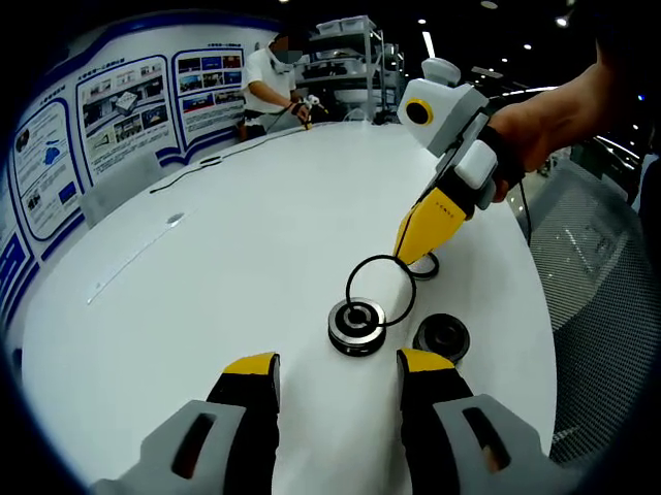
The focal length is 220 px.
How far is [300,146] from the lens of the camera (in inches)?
28.31

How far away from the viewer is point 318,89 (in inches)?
99.96

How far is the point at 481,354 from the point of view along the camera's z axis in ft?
0.428

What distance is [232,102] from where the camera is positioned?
73.10 inches

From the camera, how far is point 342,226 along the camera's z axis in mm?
279

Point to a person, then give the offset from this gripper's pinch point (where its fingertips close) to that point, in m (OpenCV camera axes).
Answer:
[271,77], offset (-0.426, -1.227, 0.951)

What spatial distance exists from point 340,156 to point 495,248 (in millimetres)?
468

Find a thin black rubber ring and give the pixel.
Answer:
(349,282)

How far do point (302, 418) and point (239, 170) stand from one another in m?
0.609

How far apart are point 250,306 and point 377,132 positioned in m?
1.042

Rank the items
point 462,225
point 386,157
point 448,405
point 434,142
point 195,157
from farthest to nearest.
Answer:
point 195,157, point 386,157, point 462,225, point 434,142, point 448,405

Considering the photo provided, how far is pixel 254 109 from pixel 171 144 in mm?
1040

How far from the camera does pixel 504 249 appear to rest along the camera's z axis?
0.226m

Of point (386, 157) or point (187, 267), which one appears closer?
point (187, 267)

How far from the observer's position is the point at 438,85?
0.416 ft

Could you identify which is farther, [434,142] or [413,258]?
[434,142]

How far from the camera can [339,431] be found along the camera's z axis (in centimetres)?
10.2

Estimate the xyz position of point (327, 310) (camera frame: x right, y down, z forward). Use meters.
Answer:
(-0.006, 0.049, 0.179)

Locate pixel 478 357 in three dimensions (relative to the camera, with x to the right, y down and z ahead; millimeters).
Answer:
(113, 82, 129)
